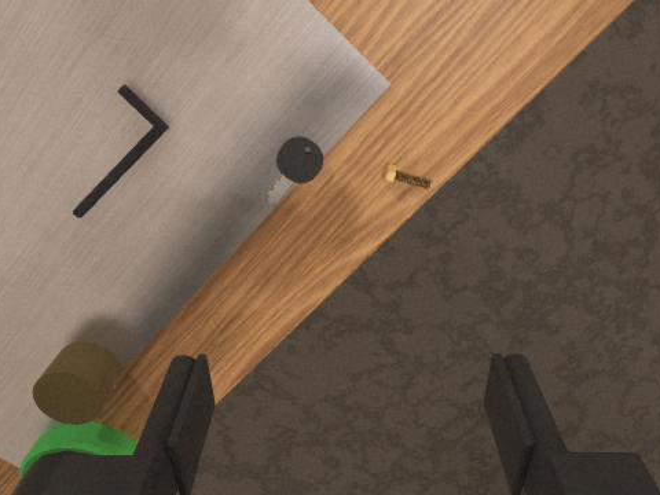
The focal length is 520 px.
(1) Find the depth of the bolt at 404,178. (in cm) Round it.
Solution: 30 centimetres
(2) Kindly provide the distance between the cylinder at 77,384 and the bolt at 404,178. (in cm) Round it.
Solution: 24 centimetres
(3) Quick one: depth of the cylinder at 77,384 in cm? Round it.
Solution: 34 centimetres
